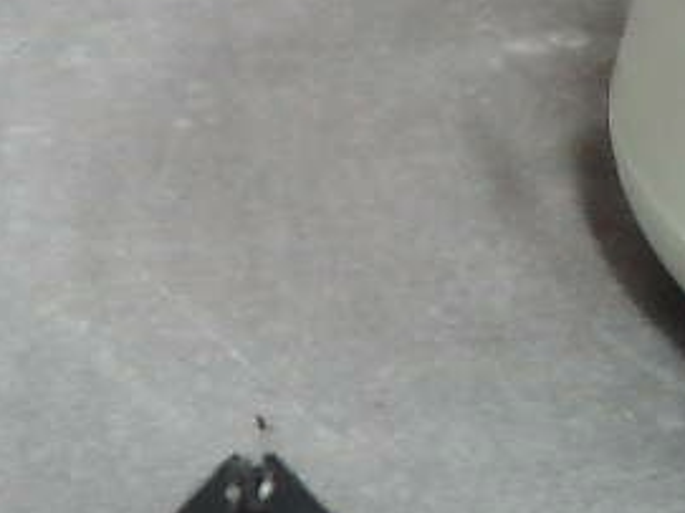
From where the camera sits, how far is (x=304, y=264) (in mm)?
310

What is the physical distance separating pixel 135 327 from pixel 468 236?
0.097 metres

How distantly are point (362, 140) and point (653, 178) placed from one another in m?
0.108

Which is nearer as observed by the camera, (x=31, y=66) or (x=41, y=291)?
(x=41, y=291)

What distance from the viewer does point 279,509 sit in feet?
0.373

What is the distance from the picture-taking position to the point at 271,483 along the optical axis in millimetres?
119

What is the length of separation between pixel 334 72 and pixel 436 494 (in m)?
0.185

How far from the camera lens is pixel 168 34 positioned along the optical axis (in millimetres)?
411

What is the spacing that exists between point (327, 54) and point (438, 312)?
5.49 inches

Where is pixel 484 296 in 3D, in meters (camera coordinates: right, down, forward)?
(0.037, 0.011, 0.302)

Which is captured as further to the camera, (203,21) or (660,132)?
(203,21)

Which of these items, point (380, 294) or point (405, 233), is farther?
point (405, 233)

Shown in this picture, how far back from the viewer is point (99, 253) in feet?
1.013

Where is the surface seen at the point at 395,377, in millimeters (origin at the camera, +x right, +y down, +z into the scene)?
(13, 29, 276)

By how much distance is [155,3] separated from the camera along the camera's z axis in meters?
0.429

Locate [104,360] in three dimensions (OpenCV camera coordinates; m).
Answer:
(-0.058, 0.025, 0.276)

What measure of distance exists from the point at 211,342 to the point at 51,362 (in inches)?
1.54

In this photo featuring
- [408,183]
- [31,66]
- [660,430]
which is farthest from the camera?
[31,66]

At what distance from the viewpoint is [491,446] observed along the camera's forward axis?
0.261 m

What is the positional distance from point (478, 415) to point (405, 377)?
20 mm

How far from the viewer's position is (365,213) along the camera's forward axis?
0.329 meters

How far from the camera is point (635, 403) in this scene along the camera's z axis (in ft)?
0.897

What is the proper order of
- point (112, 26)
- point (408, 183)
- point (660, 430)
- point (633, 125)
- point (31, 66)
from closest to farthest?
point (660, 430), point (633, 125), point (408, 183), point (31, 66), point (112, 26)
